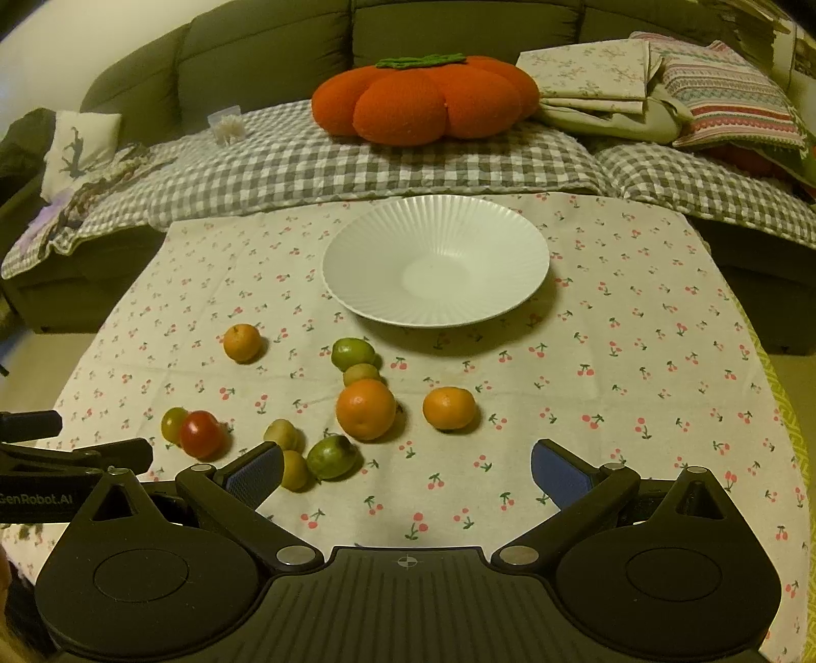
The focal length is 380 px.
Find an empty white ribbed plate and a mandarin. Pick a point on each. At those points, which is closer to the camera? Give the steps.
Empty white ribbed plate: pixel (352, 245), depth ≈ 37.7 cm
Mandarin: pixel (448, 407), depth ≈ 25.1 cm
Depths: 25.1 < 37.7
Closer: mandarin
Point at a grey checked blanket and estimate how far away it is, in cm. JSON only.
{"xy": [286, 163], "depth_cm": 50.3}
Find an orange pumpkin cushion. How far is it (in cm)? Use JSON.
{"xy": [423, 97], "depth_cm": 41.9}
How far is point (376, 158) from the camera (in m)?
0.488
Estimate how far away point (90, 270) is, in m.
0.654
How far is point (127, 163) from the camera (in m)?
0.748
